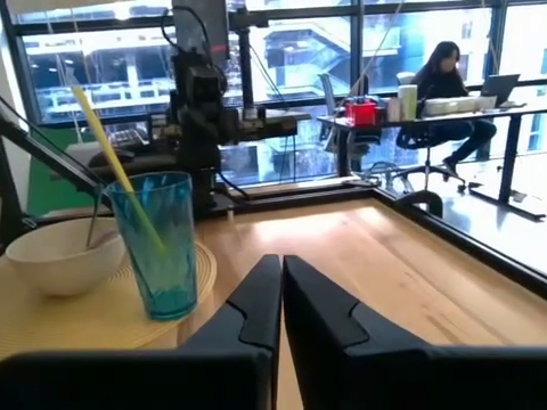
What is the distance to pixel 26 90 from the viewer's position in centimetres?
302.7

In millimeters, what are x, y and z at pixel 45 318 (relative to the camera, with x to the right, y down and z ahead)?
(-275, 137, 424)

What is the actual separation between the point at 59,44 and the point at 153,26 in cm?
80.9

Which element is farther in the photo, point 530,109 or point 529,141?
point 529,141

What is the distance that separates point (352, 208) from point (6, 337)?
0.594m

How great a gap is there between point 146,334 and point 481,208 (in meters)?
3.179

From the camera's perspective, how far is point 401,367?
1.60 inches

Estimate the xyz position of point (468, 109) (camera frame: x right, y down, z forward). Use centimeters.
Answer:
(134.1, -65.6, 262.6)

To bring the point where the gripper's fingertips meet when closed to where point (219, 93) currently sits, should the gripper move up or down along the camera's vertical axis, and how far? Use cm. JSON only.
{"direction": "up", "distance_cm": 19.1}

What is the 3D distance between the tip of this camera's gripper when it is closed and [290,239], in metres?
0.512

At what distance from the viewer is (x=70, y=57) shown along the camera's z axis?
3066 millimetres

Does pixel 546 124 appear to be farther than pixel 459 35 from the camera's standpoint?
Yes

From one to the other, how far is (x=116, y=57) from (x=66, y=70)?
44.5 centimetres

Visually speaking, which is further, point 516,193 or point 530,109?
point 516,193

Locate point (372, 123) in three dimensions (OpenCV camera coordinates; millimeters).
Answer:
(623, -519, 2401)

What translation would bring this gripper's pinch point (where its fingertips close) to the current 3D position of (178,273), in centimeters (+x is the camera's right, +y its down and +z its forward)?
(-10.9, 5.8, 29.4)

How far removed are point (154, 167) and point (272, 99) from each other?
109.33 inches

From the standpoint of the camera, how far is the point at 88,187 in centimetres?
66.1

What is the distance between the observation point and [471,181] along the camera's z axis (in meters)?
3.493

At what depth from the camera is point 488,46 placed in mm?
3757

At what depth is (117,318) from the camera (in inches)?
16.59

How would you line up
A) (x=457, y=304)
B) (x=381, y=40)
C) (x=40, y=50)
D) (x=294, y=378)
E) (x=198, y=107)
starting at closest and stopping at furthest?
1. (x=294, y=378)
2. (x=457, y=304)
3. (x=198, y=107)
4. (x=40, y=50)
5. (x=381, y=40)

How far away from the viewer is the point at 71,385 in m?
0.034

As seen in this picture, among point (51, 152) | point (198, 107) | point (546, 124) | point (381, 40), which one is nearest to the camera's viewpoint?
point (198, 107)

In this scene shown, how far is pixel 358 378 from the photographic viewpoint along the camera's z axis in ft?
0.171

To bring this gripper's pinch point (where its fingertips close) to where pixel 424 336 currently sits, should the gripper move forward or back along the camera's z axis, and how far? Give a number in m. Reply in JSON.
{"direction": "forward", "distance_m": 0.265}

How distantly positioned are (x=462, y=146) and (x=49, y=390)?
3.879 metres
